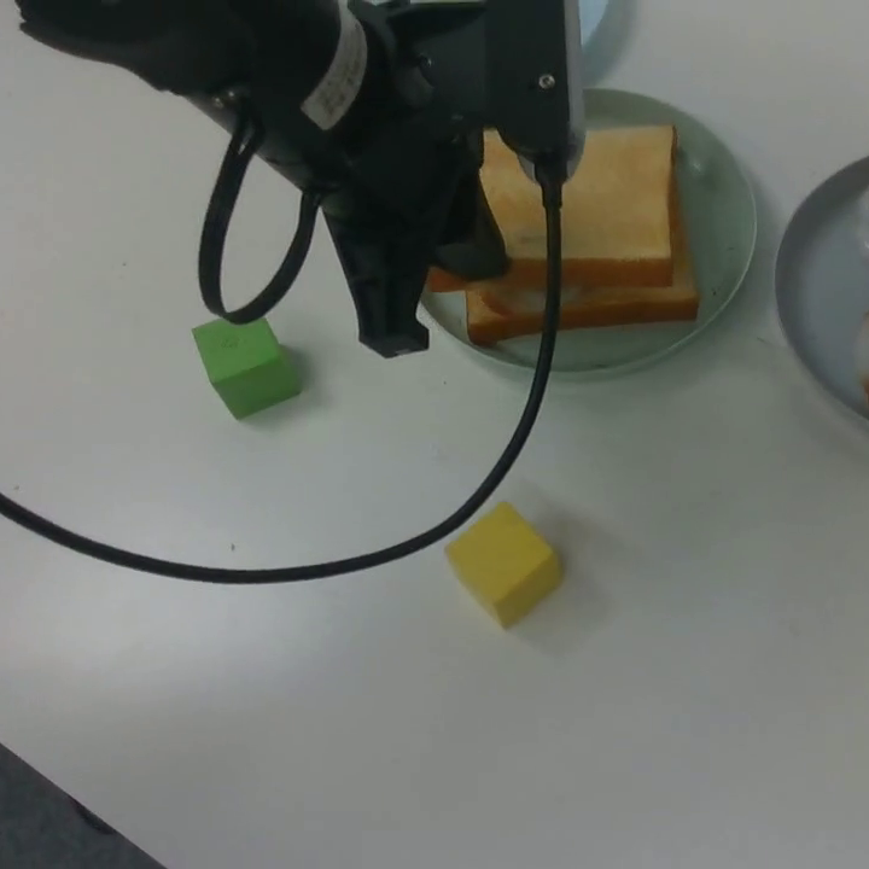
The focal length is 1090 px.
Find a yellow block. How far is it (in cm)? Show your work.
Position in the image: (503, 559)
Edges: (471, 526), (538, 601)
Size in the image = √((538 - 471)² + (601 - 526)²) = 101 px
Actual size ≈ 4.4 cm
Depth = focal length × actual size / size in the image = 1090 × 4.4 / 101 = 47.5 cm
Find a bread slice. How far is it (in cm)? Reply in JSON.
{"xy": [617, 200], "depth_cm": 53.9}
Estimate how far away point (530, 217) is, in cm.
53.4
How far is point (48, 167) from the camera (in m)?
0.633
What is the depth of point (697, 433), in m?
0.528
